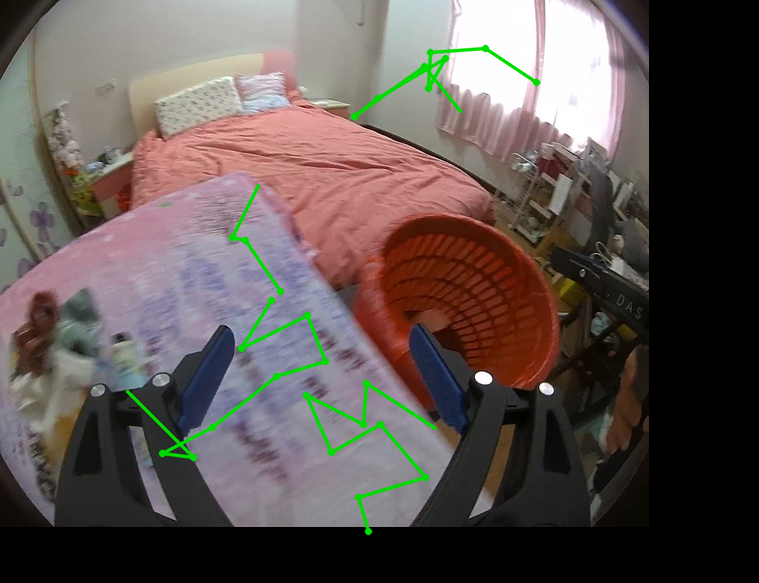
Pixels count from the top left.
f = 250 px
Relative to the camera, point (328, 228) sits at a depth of 684 mm.
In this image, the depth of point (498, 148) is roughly 1580 mm.
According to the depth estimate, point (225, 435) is 136 mm from the camera.
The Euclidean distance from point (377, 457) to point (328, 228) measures 601 mm.
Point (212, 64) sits 1374 mm from the camera.
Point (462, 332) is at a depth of 421 mm.
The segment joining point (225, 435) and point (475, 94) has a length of 2576 mm.
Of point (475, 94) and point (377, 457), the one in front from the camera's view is point (377, 457).
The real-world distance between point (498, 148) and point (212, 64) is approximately 2489 mm.
